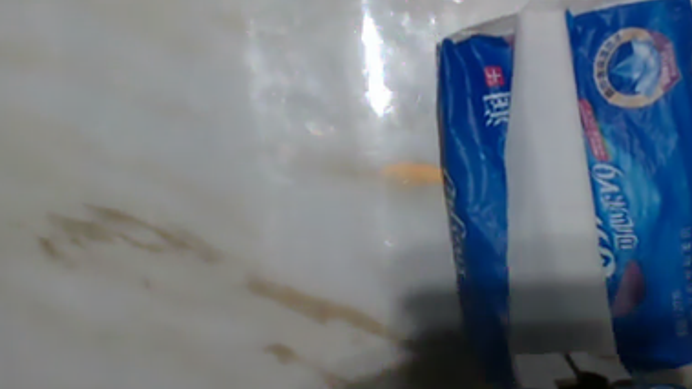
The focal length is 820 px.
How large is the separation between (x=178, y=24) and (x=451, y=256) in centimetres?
15.1

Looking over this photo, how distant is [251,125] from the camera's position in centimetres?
35.4

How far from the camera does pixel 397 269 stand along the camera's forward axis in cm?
35.2

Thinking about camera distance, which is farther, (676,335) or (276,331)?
(276,331)

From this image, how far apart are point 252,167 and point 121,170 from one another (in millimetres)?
54

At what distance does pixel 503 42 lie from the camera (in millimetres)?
311

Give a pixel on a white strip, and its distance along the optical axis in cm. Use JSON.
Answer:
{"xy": [555, 159], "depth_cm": 30.3}

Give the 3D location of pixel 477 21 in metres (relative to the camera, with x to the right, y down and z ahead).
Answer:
(0.056, -0.074, 0.347)

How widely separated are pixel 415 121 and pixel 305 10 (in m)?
0.07

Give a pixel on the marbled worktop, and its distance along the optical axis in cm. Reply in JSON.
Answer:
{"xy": [103, 132], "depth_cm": 35.7}

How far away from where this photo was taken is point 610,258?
30.4 cm

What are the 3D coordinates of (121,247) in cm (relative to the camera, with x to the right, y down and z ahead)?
(-9.4, 2.2, 35.8)

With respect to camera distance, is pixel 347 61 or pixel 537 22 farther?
pixel 347 61

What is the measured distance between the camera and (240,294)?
1.168ft

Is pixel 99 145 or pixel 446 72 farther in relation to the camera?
pixel 99 145

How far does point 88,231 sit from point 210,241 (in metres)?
0.05

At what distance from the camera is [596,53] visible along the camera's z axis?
0.996 feet

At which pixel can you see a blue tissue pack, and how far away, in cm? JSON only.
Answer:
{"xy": [665, 187], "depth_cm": 30.2}

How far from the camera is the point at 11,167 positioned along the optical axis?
36.0 cm

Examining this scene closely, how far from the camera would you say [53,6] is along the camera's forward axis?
14.08 inches
